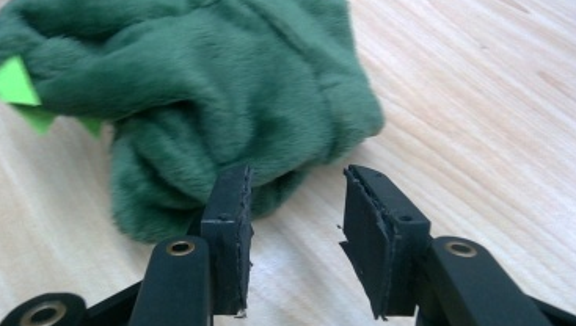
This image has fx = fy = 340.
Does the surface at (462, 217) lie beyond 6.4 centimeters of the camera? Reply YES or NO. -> YES.
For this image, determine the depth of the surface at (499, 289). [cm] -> 5.8 centimeters.
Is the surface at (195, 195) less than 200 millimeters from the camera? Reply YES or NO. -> YES.
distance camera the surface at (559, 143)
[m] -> 0.190 meters.
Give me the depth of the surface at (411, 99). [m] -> 0.193 meters.
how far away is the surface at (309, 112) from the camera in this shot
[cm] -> 12.2 centimeters.
